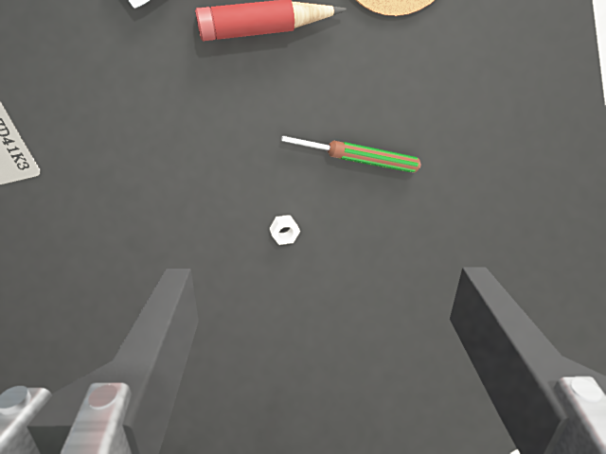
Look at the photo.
What forward advance puts the fingertips level with the nut, in centimeters? Answer in a sentence.
=> Along where the gripper points, the separation between its tips and the nut is 18.6 cm.
Work out how far the marker is from the camera's viewpoint. [centimeters] Answer in a sentence.
=> The camera sees the marker at a depth of 22.2 cm.
Please report the left/right offset of the nut from the gripper. [centimeters] Answer in a sentence.
=> The side-to-side move that centers the gripper on the nut is 1.5 cm left.
how far from the screwdriver are the gripper tips right now
[centimeters] Tell me briefly.
=> Distance from the fingertips to the screwdriver: 19.5 cm.
